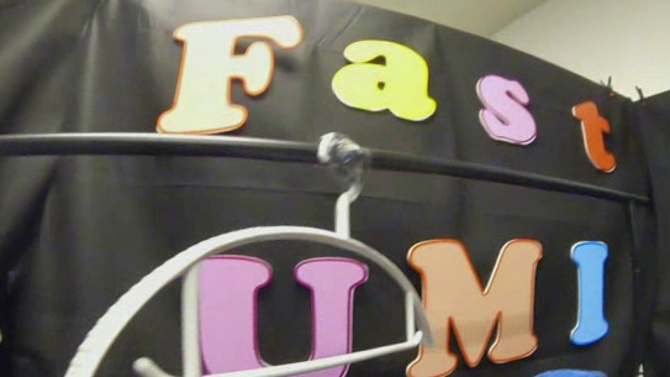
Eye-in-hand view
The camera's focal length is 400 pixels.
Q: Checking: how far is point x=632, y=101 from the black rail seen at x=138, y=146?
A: 55.6 inches
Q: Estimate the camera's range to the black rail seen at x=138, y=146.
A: 9.9 inches
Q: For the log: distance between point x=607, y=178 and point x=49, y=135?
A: 48.0 inches
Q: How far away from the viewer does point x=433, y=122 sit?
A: 32.7 inches
